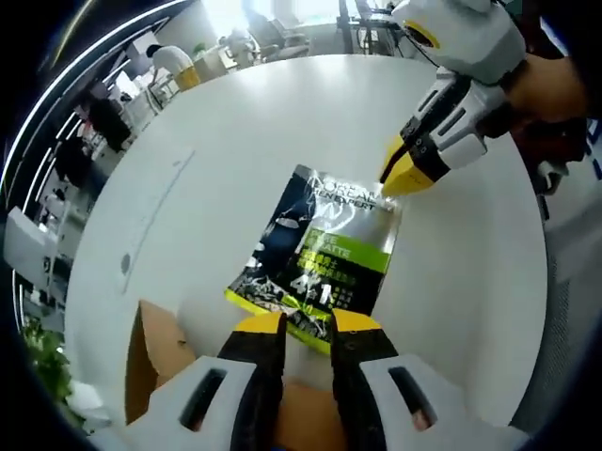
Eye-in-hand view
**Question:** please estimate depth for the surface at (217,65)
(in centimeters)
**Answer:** About 261.8 cm.

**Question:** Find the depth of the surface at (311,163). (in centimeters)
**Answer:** About 22.7 cm.

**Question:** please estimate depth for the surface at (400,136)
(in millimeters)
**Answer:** About 149 mm.

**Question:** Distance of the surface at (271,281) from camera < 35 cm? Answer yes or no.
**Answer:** Yes.

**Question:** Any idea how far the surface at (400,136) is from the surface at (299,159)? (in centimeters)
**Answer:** About 12.5 cm.

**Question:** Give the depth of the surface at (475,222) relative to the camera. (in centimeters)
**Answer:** About 15.1 cm.

